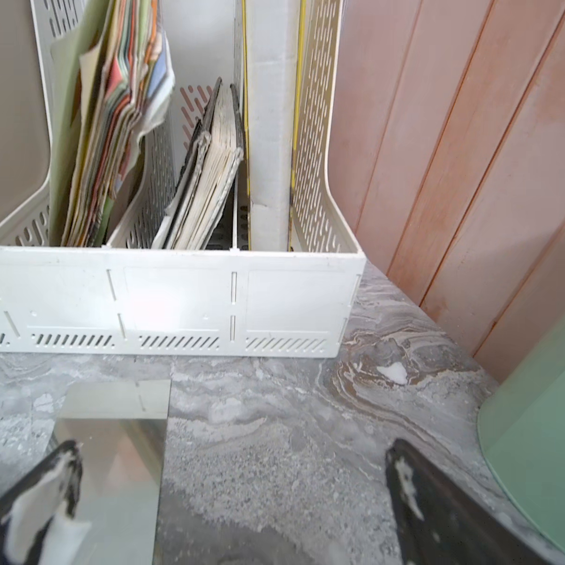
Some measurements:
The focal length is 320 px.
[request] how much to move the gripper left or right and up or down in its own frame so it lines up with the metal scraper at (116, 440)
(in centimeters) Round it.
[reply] The alignment correction needed for the metal scraper at (116, 440) in the end effector's frame is 8 cm to the left and 9 cm down.
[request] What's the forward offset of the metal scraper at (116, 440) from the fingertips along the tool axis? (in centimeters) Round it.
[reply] The approach depth from the fingertips to the metal scraper at (116, 440) is about 8 cm.
